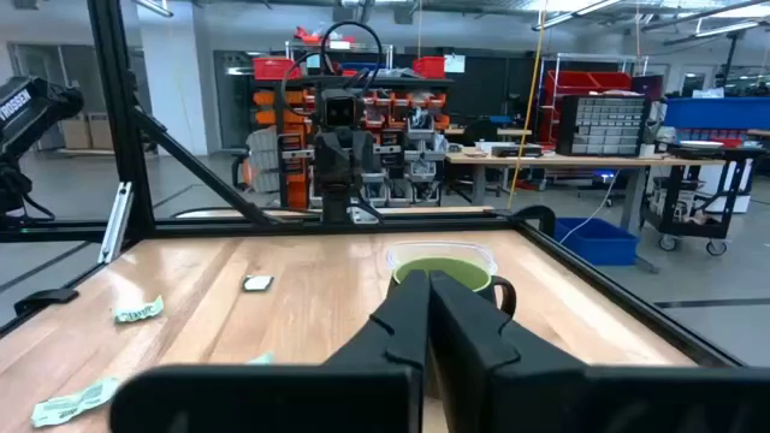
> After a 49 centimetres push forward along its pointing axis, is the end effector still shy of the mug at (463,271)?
No.
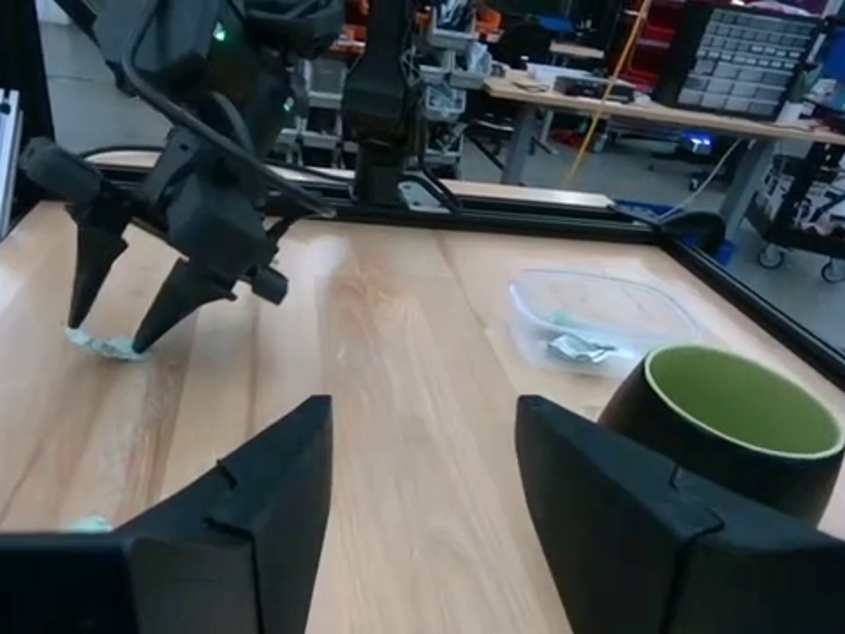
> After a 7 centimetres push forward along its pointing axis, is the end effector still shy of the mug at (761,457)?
Yes.
